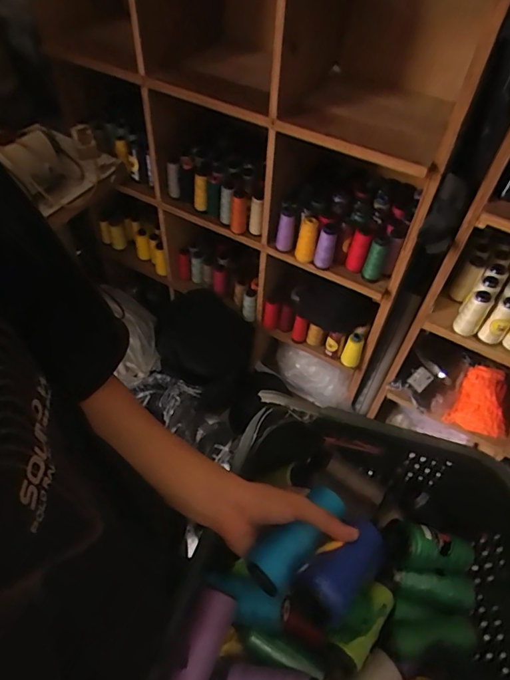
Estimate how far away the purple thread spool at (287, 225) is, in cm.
110.7
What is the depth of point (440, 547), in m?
0.60
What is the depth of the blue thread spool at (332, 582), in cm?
41.9
